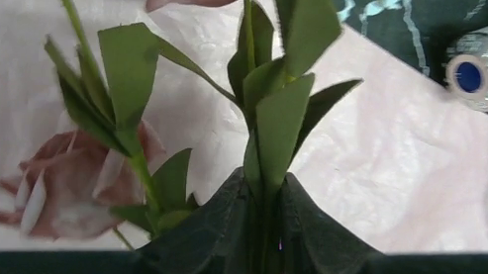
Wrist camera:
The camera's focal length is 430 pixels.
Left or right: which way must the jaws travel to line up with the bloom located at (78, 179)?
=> Left.
